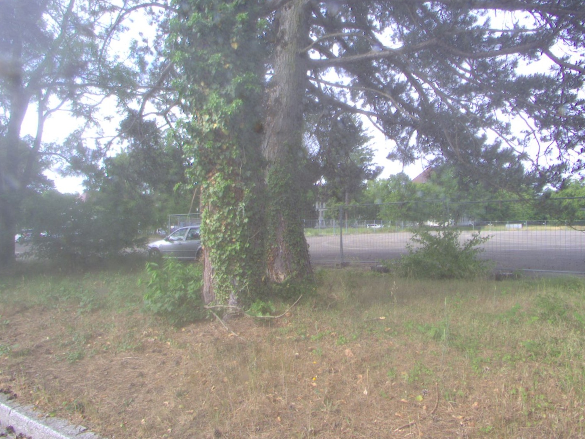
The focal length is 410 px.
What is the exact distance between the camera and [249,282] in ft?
15.7

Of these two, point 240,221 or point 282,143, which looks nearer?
point 240,221

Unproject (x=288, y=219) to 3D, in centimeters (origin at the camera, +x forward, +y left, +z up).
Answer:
(704, 6, 0)

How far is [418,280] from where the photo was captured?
371 inches

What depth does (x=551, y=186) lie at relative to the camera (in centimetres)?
888

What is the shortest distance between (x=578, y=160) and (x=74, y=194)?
12.3m

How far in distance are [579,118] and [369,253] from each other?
13066mm

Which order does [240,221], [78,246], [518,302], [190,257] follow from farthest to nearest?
[190,257], [78,246], [518,302], [240,221]

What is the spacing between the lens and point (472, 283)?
8.08 metres

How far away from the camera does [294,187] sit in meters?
7.31

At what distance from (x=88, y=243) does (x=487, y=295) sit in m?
11.1

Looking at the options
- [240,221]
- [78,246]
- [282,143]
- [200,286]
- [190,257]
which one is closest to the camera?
[240,221]

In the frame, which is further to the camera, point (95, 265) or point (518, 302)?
point (95, 265)

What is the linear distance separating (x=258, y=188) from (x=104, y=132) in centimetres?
738

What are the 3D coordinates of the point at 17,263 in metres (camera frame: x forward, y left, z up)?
(11.72, 7.79, -1.19)

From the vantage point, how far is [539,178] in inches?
392

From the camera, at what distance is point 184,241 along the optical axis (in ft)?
48.1

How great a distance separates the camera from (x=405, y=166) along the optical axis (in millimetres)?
13082

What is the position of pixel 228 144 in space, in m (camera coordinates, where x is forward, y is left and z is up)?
(4.73, 0.74, 0.83)

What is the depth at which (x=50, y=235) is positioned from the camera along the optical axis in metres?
11.0

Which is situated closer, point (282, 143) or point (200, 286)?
point (200, 286)

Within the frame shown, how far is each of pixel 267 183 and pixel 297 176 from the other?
7.21 ft

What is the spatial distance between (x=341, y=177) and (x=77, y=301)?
9357 mm
